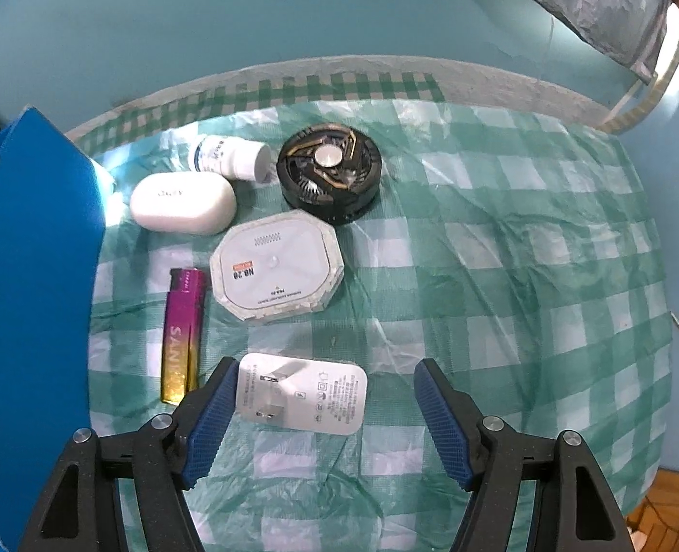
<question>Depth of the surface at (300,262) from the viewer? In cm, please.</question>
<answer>14.4 centimeters.</answer>
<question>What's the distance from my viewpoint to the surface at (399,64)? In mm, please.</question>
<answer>609 millimeters.</answer>
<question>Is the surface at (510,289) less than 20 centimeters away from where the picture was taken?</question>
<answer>Yes.</answer>
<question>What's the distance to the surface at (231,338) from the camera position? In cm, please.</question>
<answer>15.4 centimeters.</answer>
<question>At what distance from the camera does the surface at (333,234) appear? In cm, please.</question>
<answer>14.9 centimeters.</answer>
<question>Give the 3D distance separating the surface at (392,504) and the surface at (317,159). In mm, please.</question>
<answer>196 millimeters.</answer>
